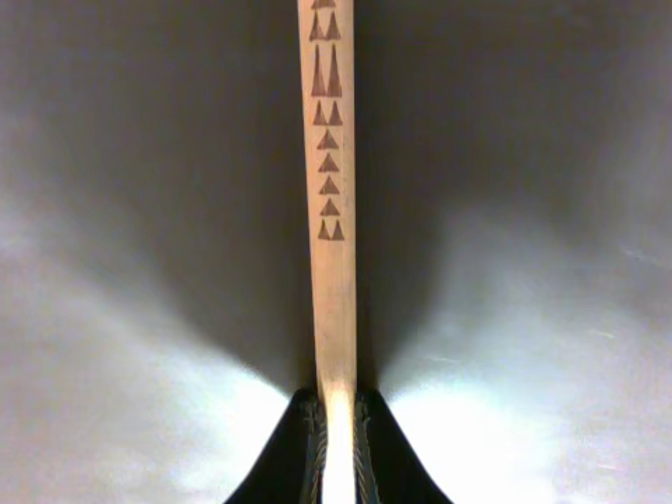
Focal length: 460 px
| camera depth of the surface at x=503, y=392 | 3.8 in. |
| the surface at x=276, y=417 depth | 4.0 in. |
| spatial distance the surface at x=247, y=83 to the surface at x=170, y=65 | 0.5 in. |
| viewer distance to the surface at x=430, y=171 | 3.0 in. |
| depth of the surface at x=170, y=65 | 2.8 in. |
